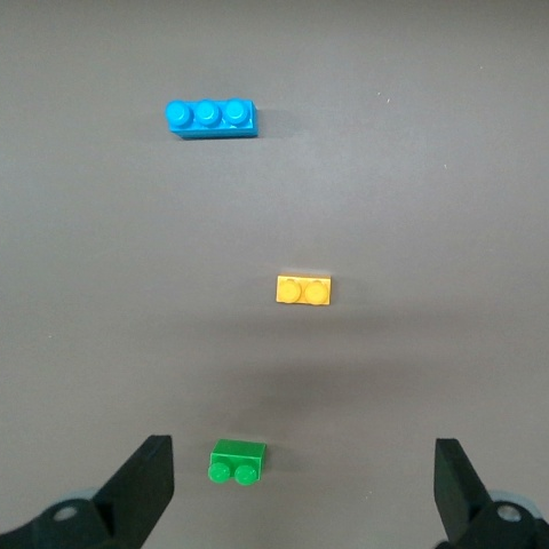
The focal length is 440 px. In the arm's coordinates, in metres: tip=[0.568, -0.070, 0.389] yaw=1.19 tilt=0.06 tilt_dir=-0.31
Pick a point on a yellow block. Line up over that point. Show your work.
Yellow block: pixel (303, 289)
Where the gripper would land: (324, 287)
Gap right in the image ≈ -0.024 m
Gap up in the image ≈ -0.003 m
Image right, in the arm's axes = (cos(yaw), sin(yaw)) = (cos(1.19), sin(1.19)) = (0.372, 0.928)
Image up, in the arm's axes = (-sin(yaw), cos(yaw)) = (-0.928, 0.372)
Move = gap right * image right + gap up * image up = -0.024 * (0.372, 0.928) + (-0.003) * (-0.928, 0.372) = (-0.006, -0.023) m
Goal = tip + move = (0.568, -0.070) + (-0.006, -0.023) = (0.562, -0.093) m
Length of the move = sqrt((-0.006)^2 + (-0.023)^2) = 0.024 m
Lined up before the move (within 0.02 m)? 0.024 >= 0.02, so no
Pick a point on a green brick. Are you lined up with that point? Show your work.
Green brick: pixel (238, 461)
Where the gripper would land: (324, 287)
Gap right in the image ≈ -0.112 m
Gap up in the image ≈ -0.216 m
Image right, in the arm's axes = (cos(yaw), sin(yaw)) = (cos(1.19), sin(1.19)) = (0.372, 0.928)
Image up, in the arm's axes = (-sin(yaw), cos(yaw)) = (-0.928, 0.372)
Move = gap right * image right + gap up * image up = -0.112 * (0.372, 0.928) + (-0.216) * (-0.928, 0.372) = (0.159, -0.184) m
Goal = tip + move = (0.568, -0.070) + (0.159, -0.184) = (0.727, -0.254) m
Length of the move = sqrt(0.159^2 + (-0.184)^2) = 0.243 m
Lined up (within 0.02 m)? 0.243 >= 0.02, so no
